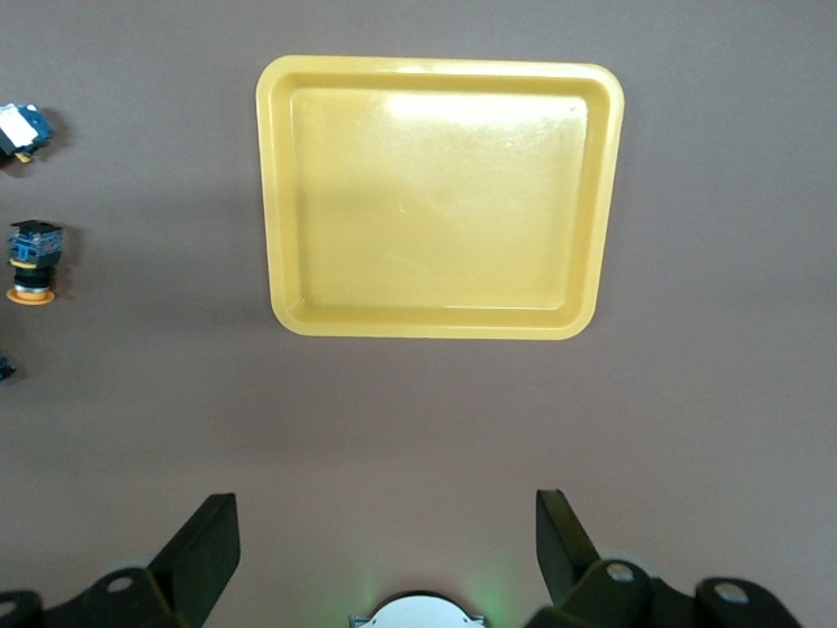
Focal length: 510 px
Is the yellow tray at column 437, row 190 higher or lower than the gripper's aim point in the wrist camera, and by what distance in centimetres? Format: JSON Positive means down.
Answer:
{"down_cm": -14.5}
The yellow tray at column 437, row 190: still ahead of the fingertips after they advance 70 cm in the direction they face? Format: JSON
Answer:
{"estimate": false}
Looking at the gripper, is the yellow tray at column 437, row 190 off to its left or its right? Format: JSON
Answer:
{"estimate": "right"}
